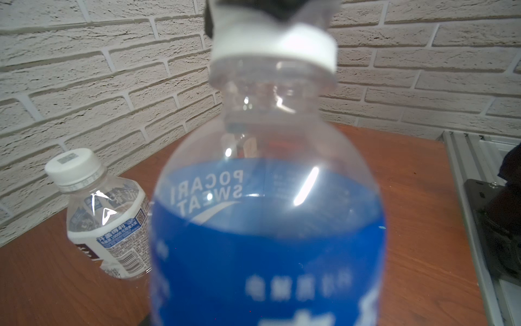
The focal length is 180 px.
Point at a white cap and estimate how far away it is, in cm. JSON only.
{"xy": [75, 169], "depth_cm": 13.5}
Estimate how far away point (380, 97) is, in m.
0.547
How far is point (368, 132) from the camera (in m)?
0.544
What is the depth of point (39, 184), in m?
0.402
